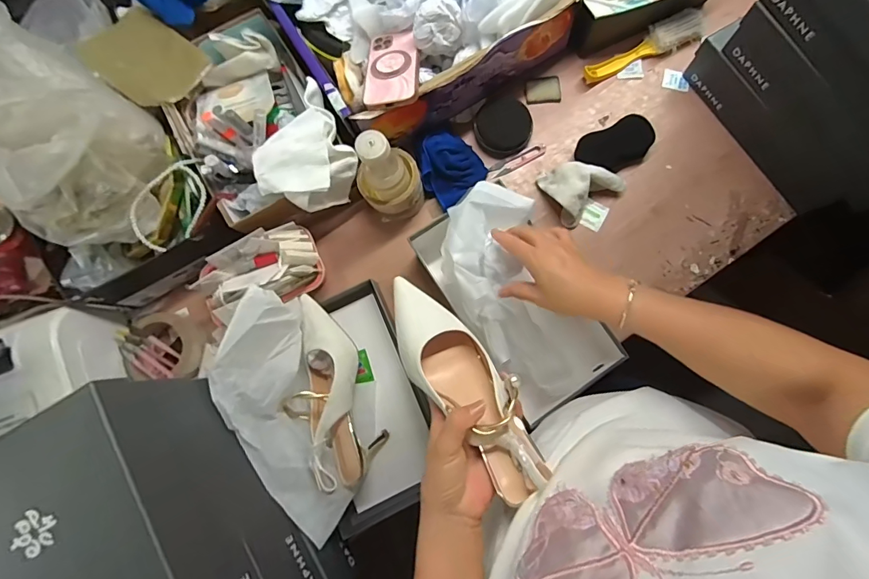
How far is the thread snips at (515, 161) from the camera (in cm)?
71.1
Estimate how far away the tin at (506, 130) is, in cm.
70.2
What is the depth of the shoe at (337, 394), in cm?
58.5
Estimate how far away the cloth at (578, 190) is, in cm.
67.7
